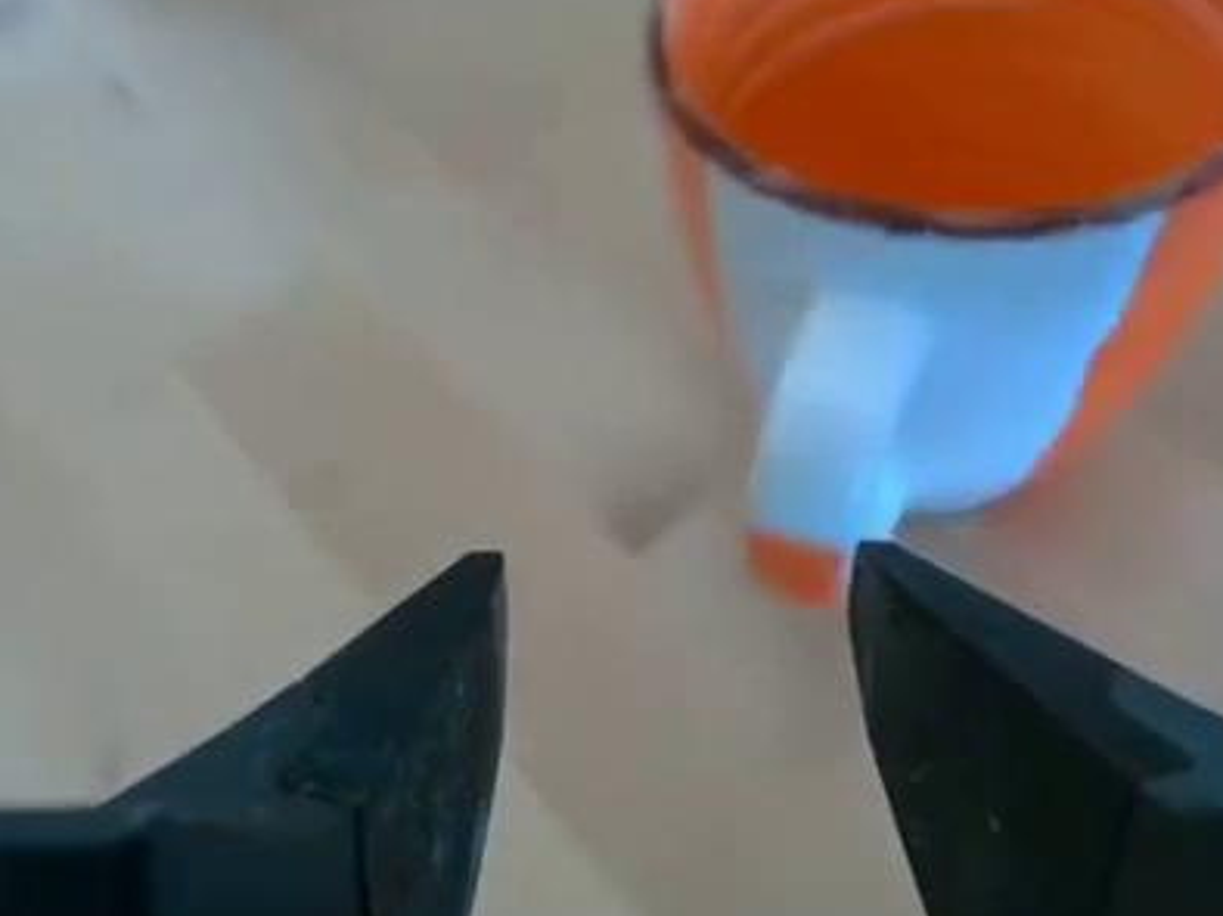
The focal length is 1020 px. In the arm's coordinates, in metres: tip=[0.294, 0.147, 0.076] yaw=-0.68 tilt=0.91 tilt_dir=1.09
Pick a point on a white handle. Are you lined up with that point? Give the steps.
White handle: pixel (824, 489)
Where the gripper would land if lowered straight down: (771, 768)
Gap right in the picture ≈ 0.016 m
Gap up in the picture ≈ 0.022 m
Picture right, in the arm's axes = (cos(yaw), sin(yaw)) = (cos(-0.68), sin(-0.68)) = (0.778, -0.629)
Picture up, in the arm's axes = (-sin(yaw), cos(yaw)) = (0.629, 0.778)
Move = gap right × picture right + gap up × picture up = 0.016 × (0.778, -0.629) + 0.022 × (0.629, 0.778) = (0.026, 0.007) m
Goal = tip + move = (0.294, 0.147) + (0.026, 0.007) = (0.320, 0.154) m
Distance to move = √(0.026² + 0.007²) = 0.027 m
Lined up (within 0.02 m)? 0.027 ≥ 0.02, so no
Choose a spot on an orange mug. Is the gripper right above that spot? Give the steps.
Orange mug: pixel (997, 54)
Where the gripper would land if lowered straight down: (771, 768)
Gap right in the picture ≈ 0.054 m
Gap up in the picture ≈ 0.102 m
Picture right, in the arm's axes = (cos(yaw), sin(yaw)) = (cos(-0.68), sin(-0.68)) = (0.778, -0.629)
Picture up, in the arm's axes = (-sin(yaw), cos(yaw)) = (0.629, 0.778)
Move = gap right × picture right + gap up × picture up = 0.054 × (0.778, -0.629) + 0.102 × (0.629, 0.778) = (0.106, 0.045) m
Goal = tip + move = (0.294, 0.147) + (0.106, 0.045) = (0.400, 0.192) m
Distance to move = √(0.106² + 0.045²) = 0.115 m
Lined up (within 0.02 m)? 0.115 ≥ 0.02, so no
